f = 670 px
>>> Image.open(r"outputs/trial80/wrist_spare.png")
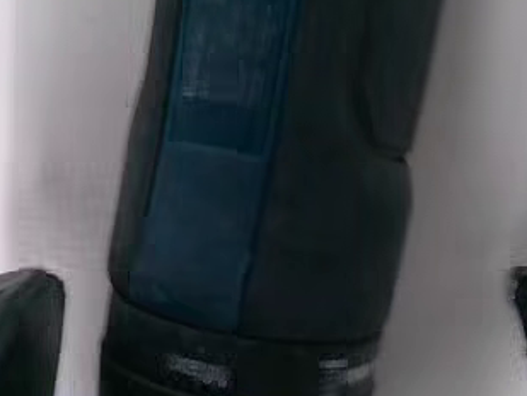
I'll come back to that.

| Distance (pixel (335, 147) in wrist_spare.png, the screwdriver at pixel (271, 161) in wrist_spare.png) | 8 mm |
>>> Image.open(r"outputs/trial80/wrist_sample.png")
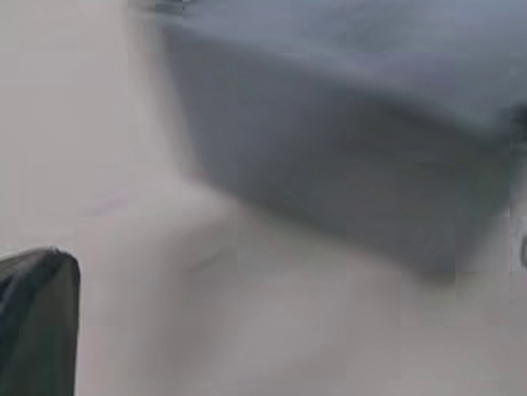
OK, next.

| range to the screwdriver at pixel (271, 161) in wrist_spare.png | 78 mm |
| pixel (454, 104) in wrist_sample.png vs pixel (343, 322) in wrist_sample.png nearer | pixel (454, 104) in wrist_sample.png |
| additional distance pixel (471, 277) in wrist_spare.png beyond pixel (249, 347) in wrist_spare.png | 22 mm |
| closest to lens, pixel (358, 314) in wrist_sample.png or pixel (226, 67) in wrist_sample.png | pixel (226, 67) in wrist_sample.png |
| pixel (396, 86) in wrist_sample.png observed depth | 104 mm |
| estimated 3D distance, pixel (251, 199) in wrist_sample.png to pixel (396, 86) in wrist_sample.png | 54 mm |
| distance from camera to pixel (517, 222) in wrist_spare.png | 101 mm |
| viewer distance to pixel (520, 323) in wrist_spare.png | 96 mm |
